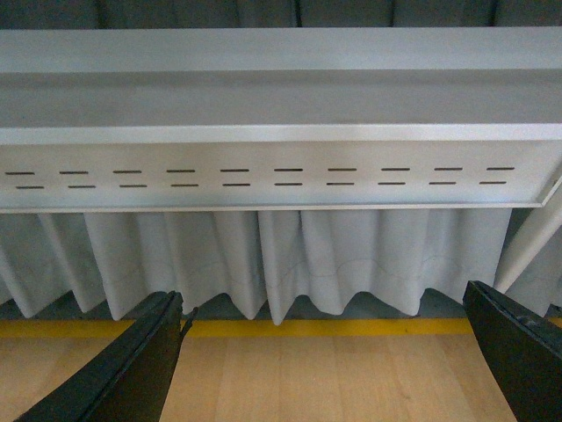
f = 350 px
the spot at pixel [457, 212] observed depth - 0.71 metres.
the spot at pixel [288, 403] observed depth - 0.68 metres.
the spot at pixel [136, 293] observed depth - 0.80 metres.
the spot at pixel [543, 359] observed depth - 0.07 metres.
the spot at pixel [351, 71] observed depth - 0.54 metres.
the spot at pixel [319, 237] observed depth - 0.72 metres.
